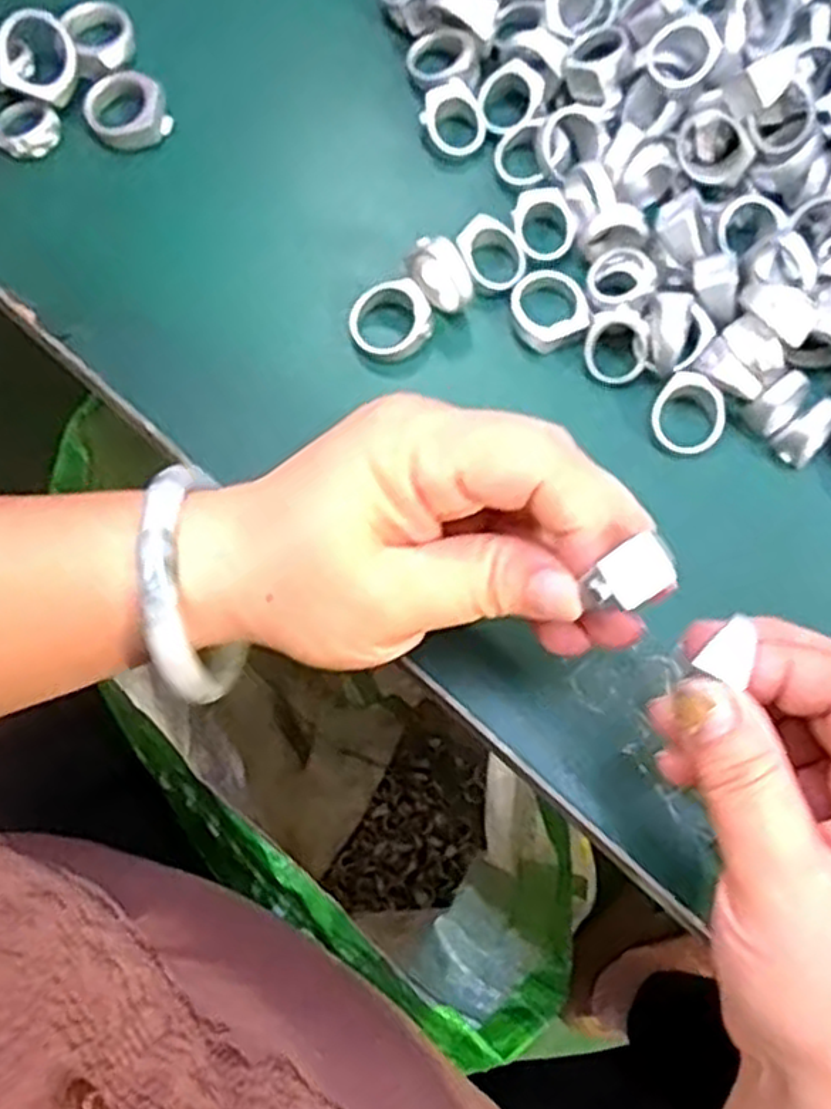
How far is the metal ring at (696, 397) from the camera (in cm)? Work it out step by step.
Edge pixels: (687, 371), (687, 457)
Actual span: about 3.0 cm
Span in the image = 457 - 371 = 86 px
Focal length: about 920 px
Depth = focal length * actual span / span in the image = 920 * 3.0 / 86 = 32.1 cm
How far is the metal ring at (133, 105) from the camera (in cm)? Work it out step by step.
Edge pixels: (83, 117), (172, 118)
Actual span: about 3.3 cm
Span in the image = sqrt((172 - 83)^2 + (118 - 117)^2) = 89 px
Depth = focal length * actual span / span in the image = 920 * 3.3 / 89 = 34.1 cm
